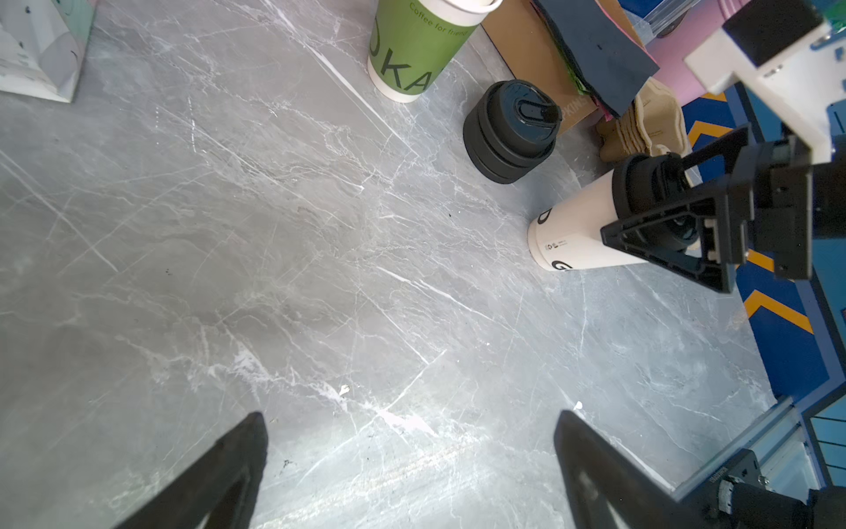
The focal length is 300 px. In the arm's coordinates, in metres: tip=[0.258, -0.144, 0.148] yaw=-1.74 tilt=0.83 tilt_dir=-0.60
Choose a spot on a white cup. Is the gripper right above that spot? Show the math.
White cup: pixel (572, 236)
Going straight down, the gripper lands at: (329, 384)
Gap right in the picture ≈ 0.210 m
Gap up in the picture ≈ 0.119 m
Picture right, in the arm's axes = (cos(yaw), sin(yaw)) = (cos(-1.74), sin(-1.74)) = (-0.168, -0.986)
Picture up, in the arm's axes = (-sin(yaw), cos(yaw)) = (0.986, -0.168)
Move = gap right × picture right + gap up × picture up = 0.210 × (-0.168, -0.986) + 0.119 × (0.986, -0.168) = (0.082, -0.227) m
Goal = tip + move = (0.258, -0.144) + (0.082, -0.227) = (0.340, -0.371) m
Length of the move = √(0.082² + (-0.227)²) = 0.241 m
Lined up (within 0.02 m)? 0.241 ≥ 0.02, so no
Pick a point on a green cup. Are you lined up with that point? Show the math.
Green cup: pixel (414, 55)
Going straight down, the gripper lands at: (329, 384)
Gap right in the picture ≈ 0.040 m
Gap up in the picture ≈ 0.235 m
Picture right, in the arm's axes = (cos(yaw), sin(yaw)) = (cos(-1.74), sin(-1.74)) = (-0.168, -0.986)
Picture up, in the arm's axes = (-sin(yaw), cos(yaw)) = (0.986, -0.168)
Move = gap right × picture right + gap up × picture up = 0.040 × (-0.168, -0.986) + 0.235 × (0.986, -0.168) = (0.225, -0.079) m
Goal = tip + move = (0.258, -0.144) + (0.225, -0.079) = (0.483, -0.223) m
Length of the move = √(0.225² + (-0.079)²) = 0.238 m
Lined up (within 0.02 m)? 0.238 ≥ 0.02, so no
